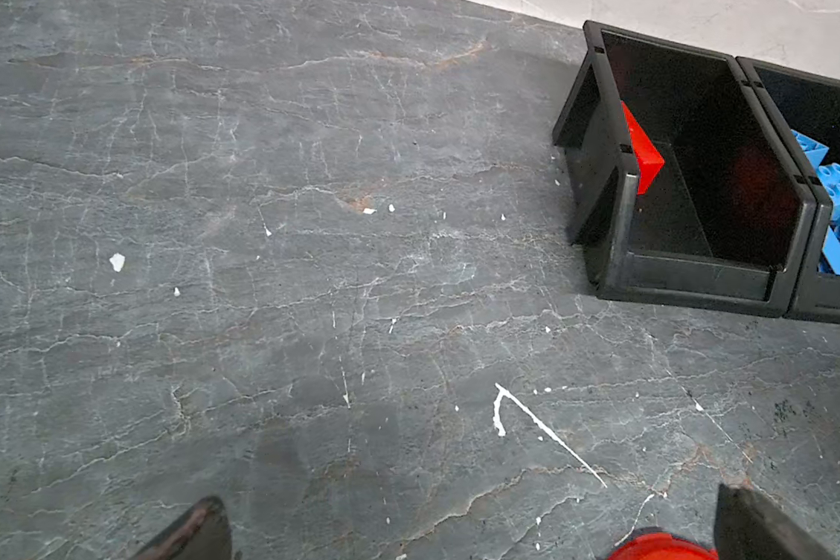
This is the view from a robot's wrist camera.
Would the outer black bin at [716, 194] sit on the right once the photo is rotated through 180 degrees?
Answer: no
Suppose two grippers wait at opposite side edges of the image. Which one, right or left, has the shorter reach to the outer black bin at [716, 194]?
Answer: right
